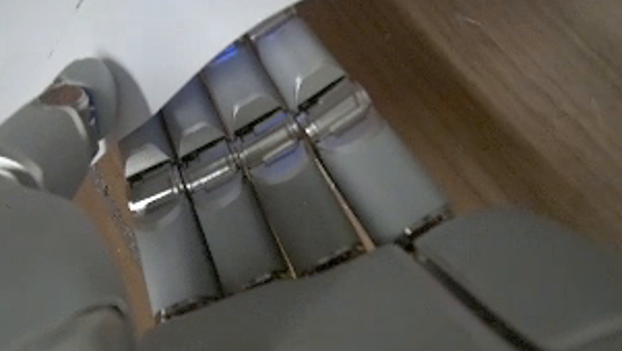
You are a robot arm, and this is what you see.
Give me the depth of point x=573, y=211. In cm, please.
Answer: approx. 20.8 centimetres
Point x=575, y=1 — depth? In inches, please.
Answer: approx. 7.3 inches
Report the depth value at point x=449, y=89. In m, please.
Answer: approx. 0.215 metres
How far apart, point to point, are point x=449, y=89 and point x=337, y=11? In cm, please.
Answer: approx. 6.2 centimetres
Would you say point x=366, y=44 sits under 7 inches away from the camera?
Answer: no
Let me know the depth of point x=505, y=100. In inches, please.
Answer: approx. 8.1 inches
